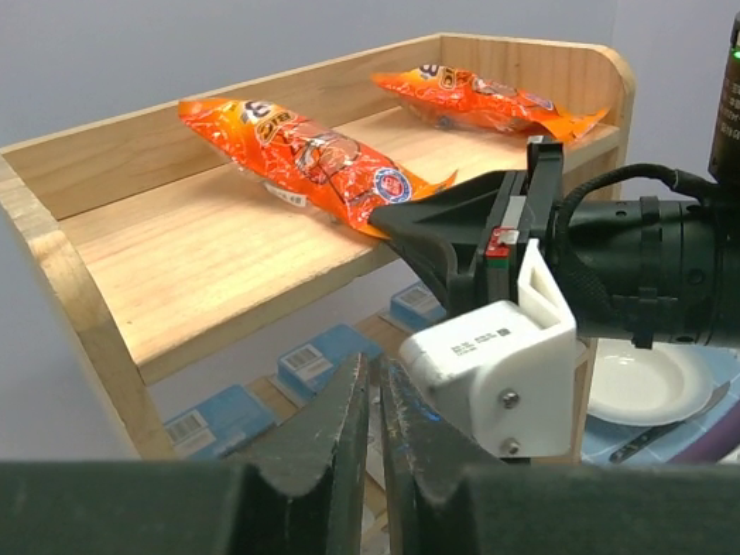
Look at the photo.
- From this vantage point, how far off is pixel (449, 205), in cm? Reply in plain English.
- Along the camera's viewing axis, pixel (449, 205) is 28.9 centimeters out.
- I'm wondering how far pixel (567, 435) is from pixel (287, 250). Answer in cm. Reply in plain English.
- Going straight from pixel (287, 250) to pixel (567, 435) covers 18.3 centimeters.
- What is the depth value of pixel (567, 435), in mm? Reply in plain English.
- Along the camera's viewing axis, pixel (567, 435) is 166 millimeters out.
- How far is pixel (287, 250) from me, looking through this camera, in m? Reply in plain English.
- Seen from the camera, pixel (287, 250) lies at a depth of 0.302 meters.
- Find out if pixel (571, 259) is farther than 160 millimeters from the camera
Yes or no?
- Yes
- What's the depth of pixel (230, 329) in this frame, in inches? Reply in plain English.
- Pixel (230, 329) appears at a camera distance of 10.2 inches.
